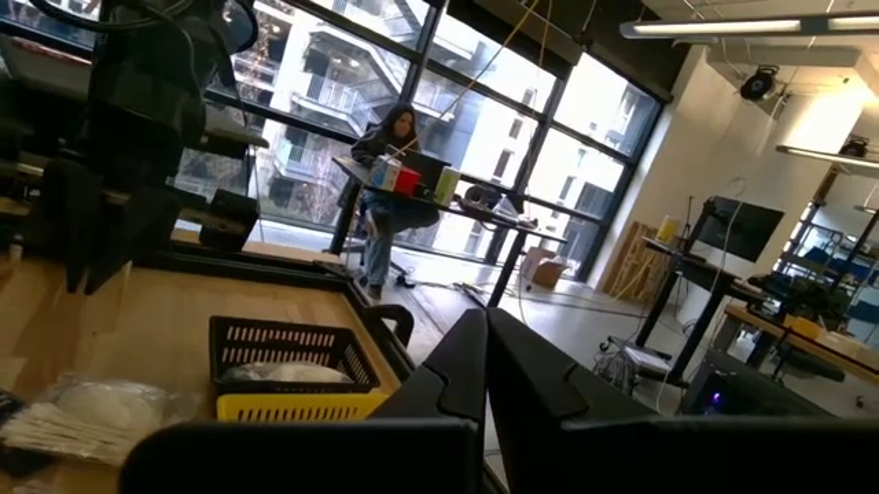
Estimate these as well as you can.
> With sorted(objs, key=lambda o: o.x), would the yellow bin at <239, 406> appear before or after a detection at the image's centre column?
Before
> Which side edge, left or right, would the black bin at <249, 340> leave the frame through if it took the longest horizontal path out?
Right
